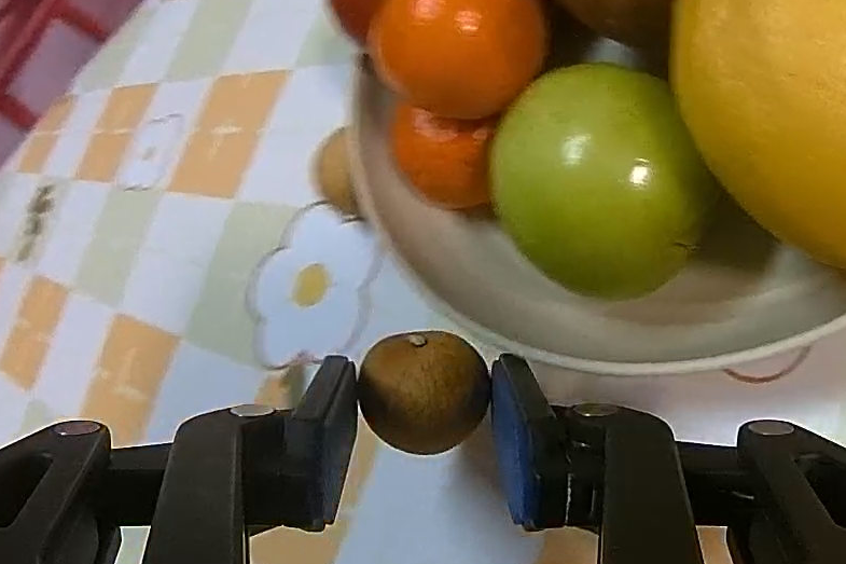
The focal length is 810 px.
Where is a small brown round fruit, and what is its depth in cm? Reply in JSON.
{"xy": [423, 395], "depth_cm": 12.7}
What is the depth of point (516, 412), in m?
0.11
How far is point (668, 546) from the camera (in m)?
0.07
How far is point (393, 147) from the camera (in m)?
0.20
